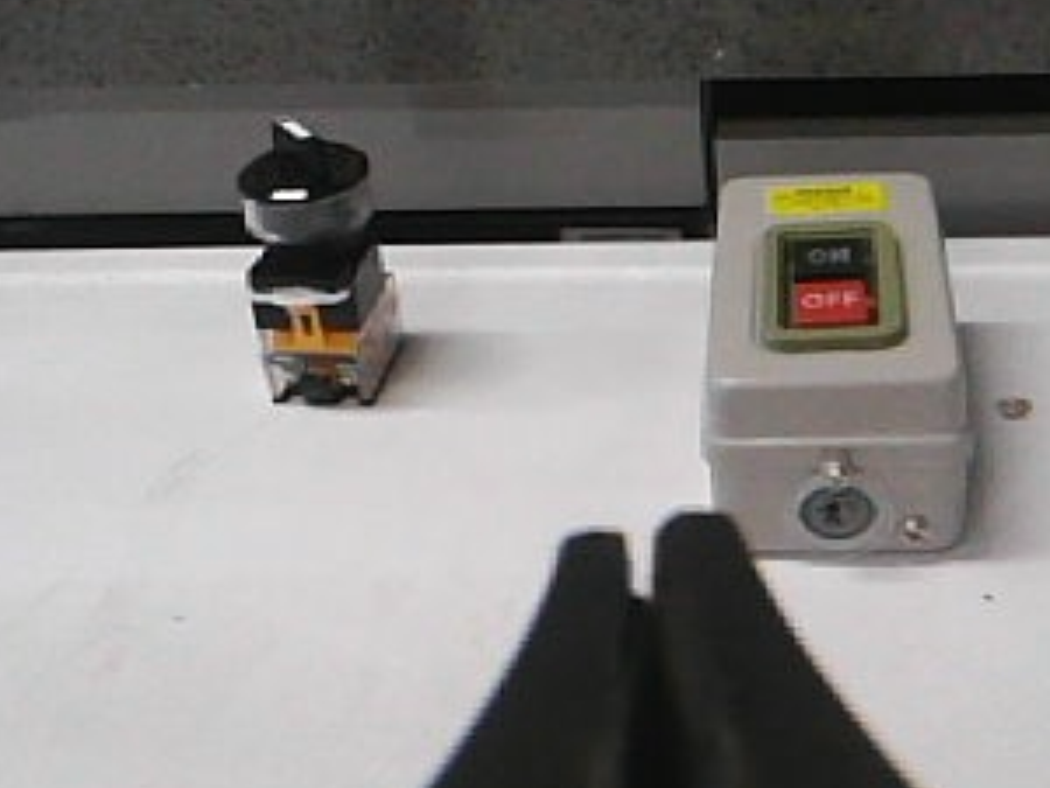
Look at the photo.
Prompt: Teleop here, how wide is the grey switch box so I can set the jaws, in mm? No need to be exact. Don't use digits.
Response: fifty-five millimetres

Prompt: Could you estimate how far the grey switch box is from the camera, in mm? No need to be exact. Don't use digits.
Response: three hundred seventy-nine millimetres

